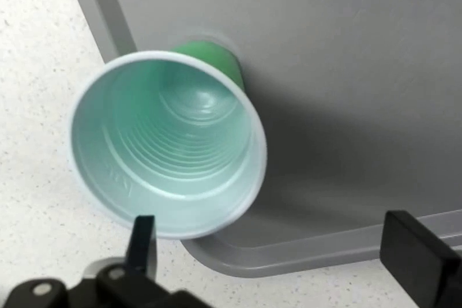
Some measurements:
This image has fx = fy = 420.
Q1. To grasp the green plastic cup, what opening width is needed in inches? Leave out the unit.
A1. 3.6

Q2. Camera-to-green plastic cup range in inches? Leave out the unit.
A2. 10.4

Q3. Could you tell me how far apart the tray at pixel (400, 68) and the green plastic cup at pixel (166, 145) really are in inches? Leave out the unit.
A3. 6.2

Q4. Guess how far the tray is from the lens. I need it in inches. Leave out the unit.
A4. 10.6

